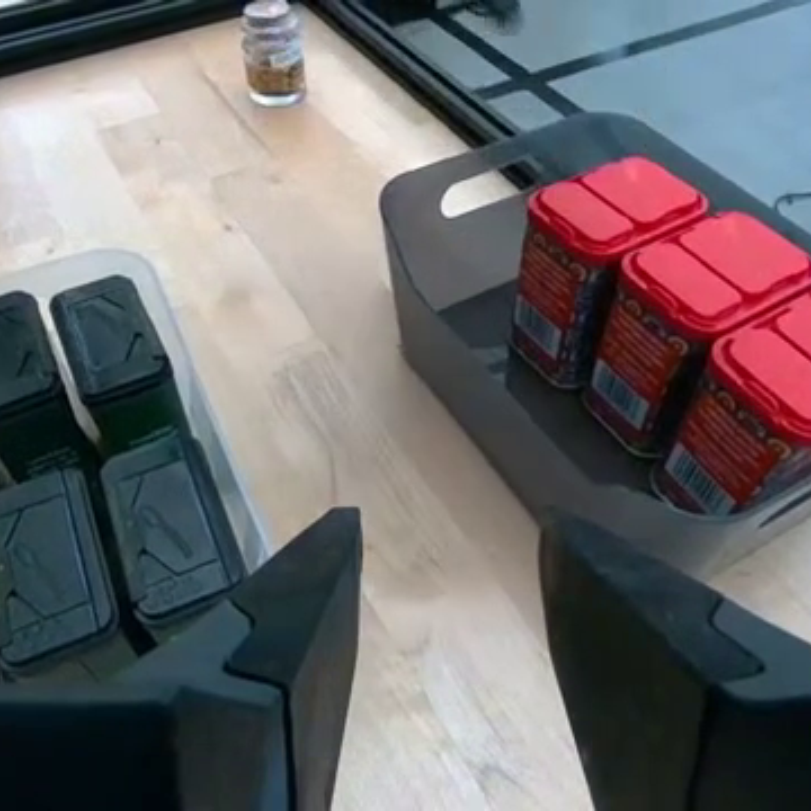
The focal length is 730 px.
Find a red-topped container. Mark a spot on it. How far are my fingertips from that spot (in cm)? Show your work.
Where the fingertips would meet: at (448, 531), depth ≈ 10.9 cm
Red-topped container: at (703, 280), depth ≈ 26.5 cm
Forward = object depth − fingertip depth = 26.5 − 10.9 = 15.6 cm
Right of the fingertips ≈ 10.9 cm
Down from the fingertips ≈ -6.5 cm
Distance = √(forward² + right² + down²) = √(15.6² + 10.9² + (-6.5)²) = 20.1 cm
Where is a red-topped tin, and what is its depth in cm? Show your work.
Position in the image: (598, 215)
Opposite edges: (517, 348), (647, 161)
Size in the image = √((647 − 517)² + (348 − 161)²) = 228 px
Real size ≈ 9.9 cm
Depth = focal length × real size ÷ size in the image = 730 × 9.9 ÷ 228 = 31.7 cm
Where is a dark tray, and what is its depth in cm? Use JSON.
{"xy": [553, 451], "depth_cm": 25.8}
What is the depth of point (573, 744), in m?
0.245
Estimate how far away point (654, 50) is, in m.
2.401
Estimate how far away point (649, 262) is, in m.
0.272
